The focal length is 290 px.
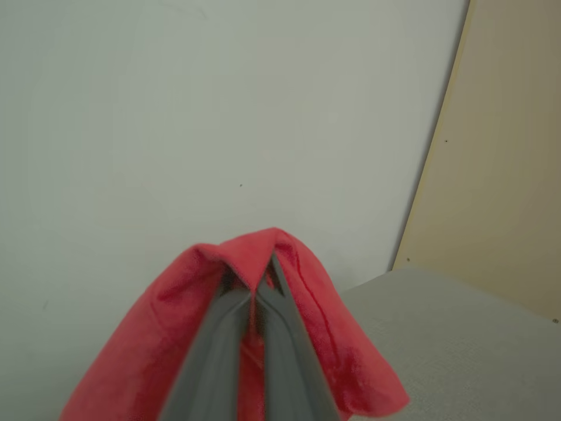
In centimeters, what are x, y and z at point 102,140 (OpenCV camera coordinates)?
(-27.1, -10.8, 41.4)

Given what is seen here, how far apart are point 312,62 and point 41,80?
1.603 feet

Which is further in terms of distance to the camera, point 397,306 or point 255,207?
point 255,207

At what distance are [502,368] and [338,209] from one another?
554 millimetres

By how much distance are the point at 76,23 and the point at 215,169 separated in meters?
0.29

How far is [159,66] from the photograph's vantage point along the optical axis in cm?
43.9

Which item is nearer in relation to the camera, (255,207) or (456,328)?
(456,328)

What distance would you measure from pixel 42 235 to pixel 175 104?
295mm

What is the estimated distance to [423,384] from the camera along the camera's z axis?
0.33 metres

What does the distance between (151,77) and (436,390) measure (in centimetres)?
57.6

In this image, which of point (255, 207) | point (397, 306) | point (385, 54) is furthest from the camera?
point (385, 54)

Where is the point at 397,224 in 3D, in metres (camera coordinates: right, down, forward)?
(0.400, 0.051, 1.008)

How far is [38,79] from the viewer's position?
0.35 metres

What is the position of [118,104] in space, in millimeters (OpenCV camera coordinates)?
(-244, -159, 415)

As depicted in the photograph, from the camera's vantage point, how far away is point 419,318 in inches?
18.07

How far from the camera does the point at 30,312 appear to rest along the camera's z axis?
1.346 ft

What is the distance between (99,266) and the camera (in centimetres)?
46.5

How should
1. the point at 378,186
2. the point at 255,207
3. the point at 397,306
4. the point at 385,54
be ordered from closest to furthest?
the point at 397,306 → the point at 255,207 → the point at 385,54 → the point at 378,186

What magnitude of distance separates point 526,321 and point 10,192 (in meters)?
0.83

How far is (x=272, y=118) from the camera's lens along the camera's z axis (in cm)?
60.7

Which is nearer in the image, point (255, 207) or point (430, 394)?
point (430, 394)

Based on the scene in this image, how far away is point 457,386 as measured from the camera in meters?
0.33

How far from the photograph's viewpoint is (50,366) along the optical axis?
45.6cm
